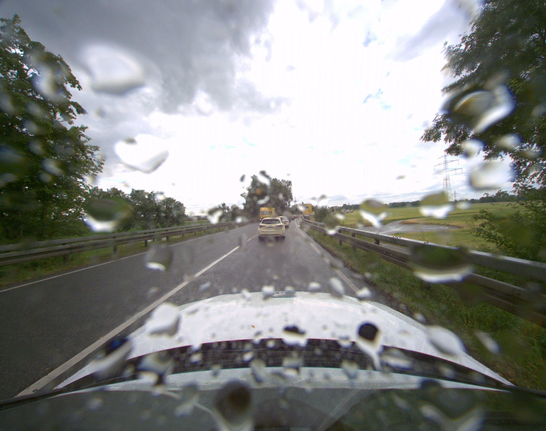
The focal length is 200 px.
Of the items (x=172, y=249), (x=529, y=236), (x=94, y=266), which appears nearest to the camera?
(x=529, y=236)

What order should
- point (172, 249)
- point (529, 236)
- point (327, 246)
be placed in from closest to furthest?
point (529, 236) < point (327, 246) < point (172, 249)

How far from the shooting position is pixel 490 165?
148 inches

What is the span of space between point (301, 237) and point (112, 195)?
65212mm

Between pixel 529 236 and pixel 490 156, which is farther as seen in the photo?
pixel 490 156

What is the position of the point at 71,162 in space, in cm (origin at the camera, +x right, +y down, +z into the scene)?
(-954, -239, 949)

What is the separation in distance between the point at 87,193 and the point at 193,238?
249 inches

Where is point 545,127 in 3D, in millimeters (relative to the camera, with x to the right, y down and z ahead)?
(4342, -1386, 3303)

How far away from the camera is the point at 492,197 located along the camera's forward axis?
11.6ft

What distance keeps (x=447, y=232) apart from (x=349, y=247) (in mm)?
41655

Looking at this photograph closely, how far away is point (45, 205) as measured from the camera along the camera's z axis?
30.9 feet

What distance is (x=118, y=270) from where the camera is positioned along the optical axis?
6023 mm

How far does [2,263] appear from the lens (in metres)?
5.16

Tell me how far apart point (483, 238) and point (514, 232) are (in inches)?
61.5

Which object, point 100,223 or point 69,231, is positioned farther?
point 100,223

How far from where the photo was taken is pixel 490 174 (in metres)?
3.92

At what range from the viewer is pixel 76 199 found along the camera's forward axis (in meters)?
10.7

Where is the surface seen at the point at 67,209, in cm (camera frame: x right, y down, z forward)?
(-1091, -24, 1062)

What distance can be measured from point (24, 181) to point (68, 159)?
2307mm

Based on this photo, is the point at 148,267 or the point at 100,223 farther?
the point at 100,223

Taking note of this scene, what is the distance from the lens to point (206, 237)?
50.8 ft

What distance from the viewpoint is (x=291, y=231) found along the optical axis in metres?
20.2

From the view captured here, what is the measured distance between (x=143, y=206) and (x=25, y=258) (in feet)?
129
